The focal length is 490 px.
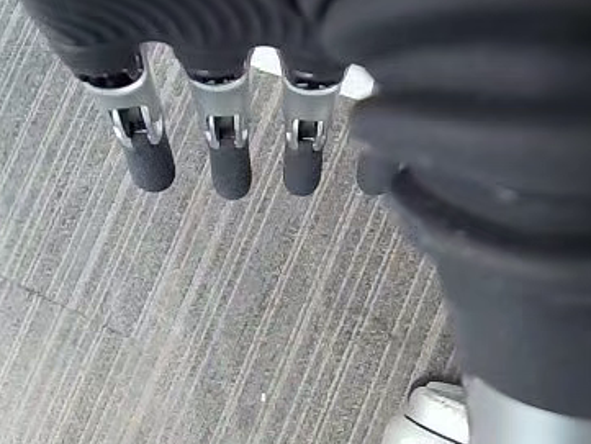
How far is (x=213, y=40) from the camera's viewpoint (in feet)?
0.325

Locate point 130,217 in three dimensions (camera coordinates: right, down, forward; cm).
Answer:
(-19.8, -0.6, 61.2)

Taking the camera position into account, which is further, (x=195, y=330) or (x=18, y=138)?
(x=18, y=138)

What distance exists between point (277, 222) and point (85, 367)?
288mm

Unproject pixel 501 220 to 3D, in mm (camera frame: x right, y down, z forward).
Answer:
(30, 0, 70)

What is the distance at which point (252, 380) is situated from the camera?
22.07 inches

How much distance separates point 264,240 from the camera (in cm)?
57.1

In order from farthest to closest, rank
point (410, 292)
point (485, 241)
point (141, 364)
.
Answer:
1. point (141, 364)
2. point (410, 292)
3. point (485, 241)

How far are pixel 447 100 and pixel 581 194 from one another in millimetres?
21

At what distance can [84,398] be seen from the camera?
0.607m

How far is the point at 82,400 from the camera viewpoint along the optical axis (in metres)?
0.607

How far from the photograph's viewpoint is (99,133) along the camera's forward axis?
2.070 feet

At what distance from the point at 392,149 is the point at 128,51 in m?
0.065

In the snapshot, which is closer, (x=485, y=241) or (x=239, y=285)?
(x=485, y=241)

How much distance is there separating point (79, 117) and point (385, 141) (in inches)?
25.29

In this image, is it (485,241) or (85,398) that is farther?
(85,398)

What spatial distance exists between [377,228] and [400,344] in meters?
0.127

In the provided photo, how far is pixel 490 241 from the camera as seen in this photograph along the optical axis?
72 millimetres

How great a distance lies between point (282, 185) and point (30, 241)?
0.327m

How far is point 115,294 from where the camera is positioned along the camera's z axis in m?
0.608

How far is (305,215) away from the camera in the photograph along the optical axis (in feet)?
1.844

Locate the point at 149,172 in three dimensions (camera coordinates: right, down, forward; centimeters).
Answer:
(-5.4, -1.9, 18.9)

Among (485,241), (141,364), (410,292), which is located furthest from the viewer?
(141,364)
